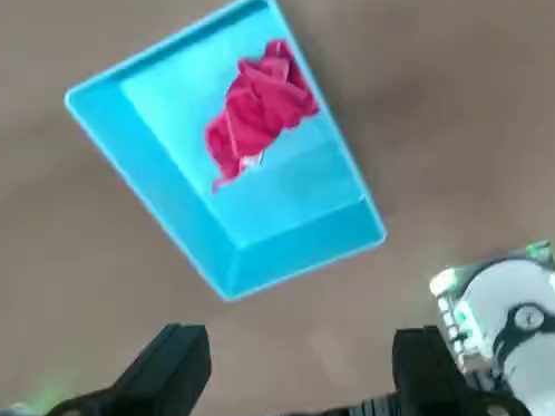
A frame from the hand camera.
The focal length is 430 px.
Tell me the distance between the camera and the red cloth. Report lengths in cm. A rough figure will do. 51
